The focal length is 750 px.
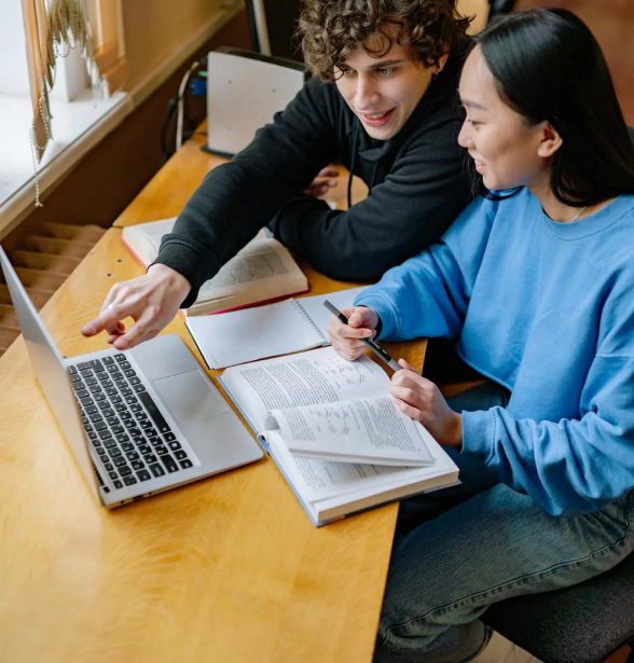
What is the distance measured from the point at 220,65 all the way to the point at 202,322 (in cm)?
73

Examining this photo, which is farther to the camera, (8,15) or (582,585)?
(8,15)

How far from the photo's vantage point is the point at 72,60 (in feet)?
5.70

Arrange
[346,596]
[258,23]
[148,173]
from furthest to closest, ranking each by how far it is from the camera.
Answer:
[148,173] → [258,23] → [346,596]

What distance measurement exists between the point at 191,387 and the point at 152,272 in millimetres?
209

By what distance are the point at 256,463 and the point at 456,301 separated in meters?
0.51

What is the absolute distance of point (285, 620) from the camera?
0.77 m

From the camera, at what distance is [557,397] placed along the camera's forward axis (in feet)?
3.50

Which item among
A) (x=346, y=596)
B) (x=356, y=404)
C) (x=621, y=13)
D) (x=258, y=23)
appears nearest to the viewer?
(x=346, y=596)

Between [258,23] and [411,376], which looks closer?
[411,376]

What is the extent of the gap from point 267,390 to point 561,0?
2.33 metres

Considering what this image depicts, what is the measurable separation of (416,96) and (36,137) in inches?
28.8

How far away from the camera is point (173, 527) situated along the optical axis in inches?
34.2

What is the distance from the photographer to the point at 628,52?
2.74m

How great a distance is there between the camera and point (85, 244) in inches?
61.9

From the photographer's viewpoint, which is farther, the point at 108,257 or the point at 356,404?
the point at 108,257

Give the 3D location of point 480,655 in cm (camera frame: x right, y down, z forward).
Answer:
(33, 66, 152)

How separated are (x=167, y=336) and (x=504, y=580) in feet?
1.99

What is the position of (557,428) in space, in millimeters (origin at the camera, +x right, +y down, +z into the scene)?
(319, 128, 993)

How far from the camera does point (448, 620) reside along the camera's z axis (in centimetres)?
103

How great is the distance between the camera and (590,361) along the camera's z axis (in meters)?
1.04

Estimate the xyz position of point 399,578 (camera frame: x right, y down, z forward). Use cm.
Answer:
(12, 35, 105)

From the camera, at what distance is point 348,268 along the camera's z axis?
134 cm
